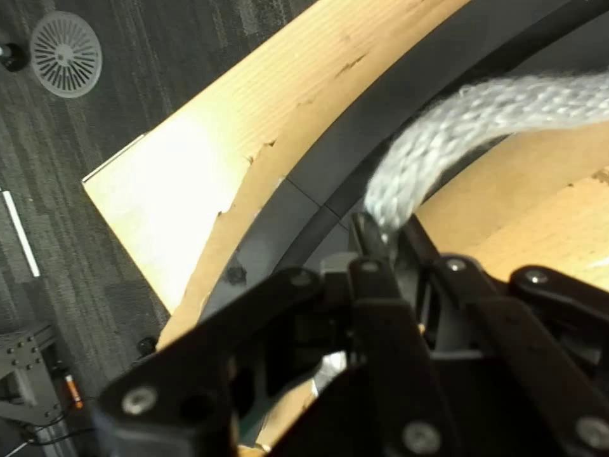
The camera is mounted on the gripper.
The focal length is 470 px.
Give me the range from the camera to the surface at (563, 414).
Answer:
Approximately 7.0cm
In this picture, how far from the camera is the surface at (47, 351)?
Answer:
Approximately 164.0cm
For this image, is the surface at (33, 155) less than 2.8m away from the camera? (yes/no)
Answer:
Yes
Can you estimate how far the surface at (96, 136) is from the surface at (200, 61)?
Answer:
Approximately 42.3cm
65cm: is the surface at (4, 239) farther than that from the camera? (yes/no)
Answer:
Yes
